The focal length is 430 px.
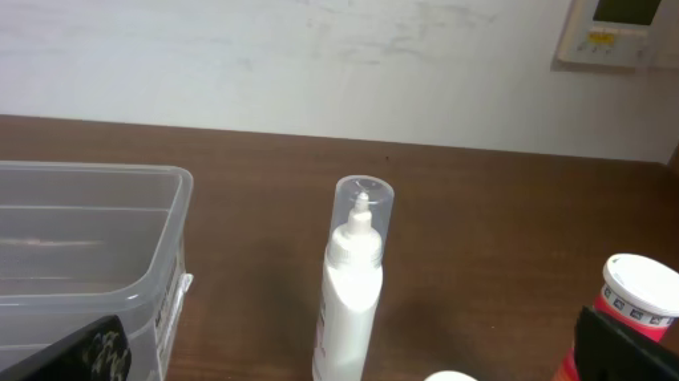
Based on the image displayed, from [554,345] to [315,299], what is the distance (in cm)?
18.5

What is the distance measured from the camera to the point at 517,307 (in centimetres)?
36.1

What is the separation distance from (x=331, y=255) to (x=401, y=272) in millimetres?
173

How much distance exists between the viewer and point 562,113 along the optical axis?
611 mm

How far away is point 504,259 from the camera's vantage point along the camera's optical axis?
1.365 ft

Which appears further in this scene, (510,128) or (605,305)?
(510,128)

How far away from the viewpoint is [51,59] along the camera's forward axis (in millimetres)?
551

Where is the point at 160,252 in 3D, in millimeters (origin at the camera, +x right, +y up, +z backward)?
(-94, -33, -225)

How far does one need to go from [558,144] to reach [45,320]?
2.129 feet

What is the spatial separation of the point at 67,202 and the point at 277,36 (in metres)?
0.347

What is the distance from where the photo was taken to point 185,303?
1.071 ft

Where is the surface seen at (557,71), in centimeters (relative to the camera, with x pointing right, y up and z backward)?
(29.3, 16.1, -57.7)

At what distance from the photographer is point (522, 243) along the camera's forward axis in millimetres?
442

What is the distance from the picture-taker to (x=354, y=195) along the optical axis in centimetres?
21.7

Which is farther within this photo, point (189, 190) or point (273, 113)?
point (273, 113)

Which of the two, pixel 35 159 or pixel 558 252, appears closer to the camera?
pixel 558 252

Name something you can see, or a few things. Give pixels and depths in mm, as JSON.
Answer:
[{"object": "dropper bottle", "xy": [355, 296], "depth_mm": 218}, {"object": "thermostat panel", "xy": [633, 13], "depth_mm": 530}]

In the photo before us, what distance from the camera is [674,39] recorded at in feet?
1.803
